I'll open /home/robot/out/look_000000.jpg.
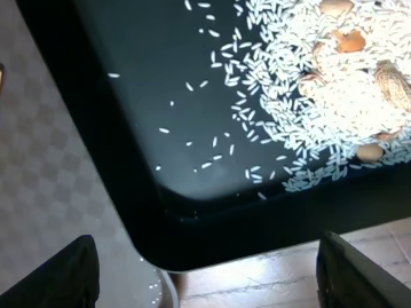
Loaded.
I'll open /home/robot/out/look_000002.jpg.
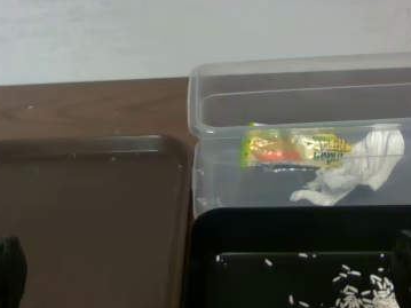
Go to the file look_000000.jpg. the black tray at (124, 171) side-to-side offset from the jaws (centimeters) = left by 4.5
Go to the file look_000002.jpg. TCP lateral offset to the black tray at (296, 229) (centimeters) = right by 7.5
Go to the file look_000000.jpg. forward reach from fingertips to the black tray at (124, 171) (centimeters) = 11.6
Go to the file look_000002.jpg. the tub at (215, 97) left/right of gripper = right
